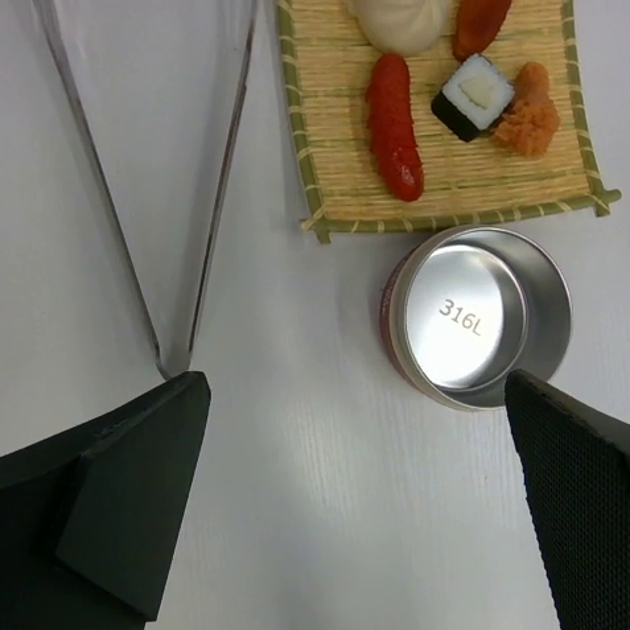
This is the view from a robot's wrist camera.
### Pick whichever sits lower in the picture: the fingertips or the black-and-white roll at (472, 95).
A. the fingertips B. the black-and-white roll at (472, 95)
A. the fingertips

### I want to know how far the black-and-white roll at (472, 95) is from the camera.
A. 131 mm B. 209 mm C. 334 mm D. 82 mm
C. 334 mm

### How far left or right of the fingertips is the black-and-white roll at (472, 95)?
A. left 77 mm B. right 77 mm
B. right 77 mm

